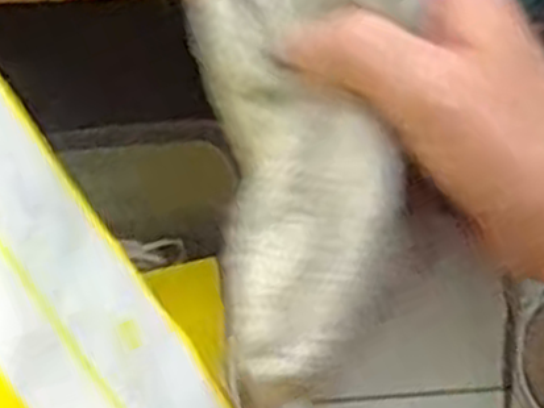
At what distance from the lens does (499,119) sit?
11.69 inches

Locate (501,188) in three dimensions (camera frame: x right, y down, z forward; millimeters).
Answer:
(65, -4, 299)

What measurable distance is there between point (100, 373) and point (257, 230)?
0.112 metres

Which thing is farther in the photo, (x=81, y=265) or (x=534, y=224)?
(x=81, y=265)

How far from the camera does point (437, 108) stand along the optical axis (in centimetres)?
30.1

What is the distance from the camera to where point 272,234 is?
1.050 feet

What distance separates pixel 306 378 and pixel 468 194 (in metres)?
0.071

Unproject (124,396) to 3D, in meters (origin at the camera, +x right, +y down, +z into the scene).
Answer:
(-0.056, 0.074, 0.409)

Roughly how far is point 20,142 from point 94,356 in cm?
8.8

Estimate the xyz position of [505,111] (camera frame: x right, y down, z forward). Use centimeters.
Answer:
(6.6, -2.6, 29.9)

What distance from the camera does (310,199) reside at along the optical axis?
31.9 cm

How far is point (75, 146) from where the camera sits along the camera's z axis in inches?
24.96

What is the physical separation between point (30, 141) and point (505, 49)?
19.9 cm

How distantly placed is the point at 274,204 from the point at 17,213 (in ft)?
0.396

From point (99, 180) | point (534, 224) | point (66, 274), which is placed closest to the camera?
point (534, 224)

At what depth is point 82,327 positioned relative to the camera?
1.320 ft

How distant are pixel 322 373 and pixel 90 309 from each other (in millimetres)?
137

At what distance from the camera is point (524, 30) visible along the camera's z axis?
0.321 metres

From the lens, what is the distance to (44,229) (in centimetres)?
40.6

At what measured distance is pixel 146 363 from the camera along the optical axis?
0.428 m

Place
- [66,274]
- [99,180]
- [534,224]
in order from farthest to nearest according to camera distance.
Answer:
1. [99,180]
2. [66,274]
3. [534,224]

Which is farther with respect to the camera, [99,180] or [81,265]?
[99,180]
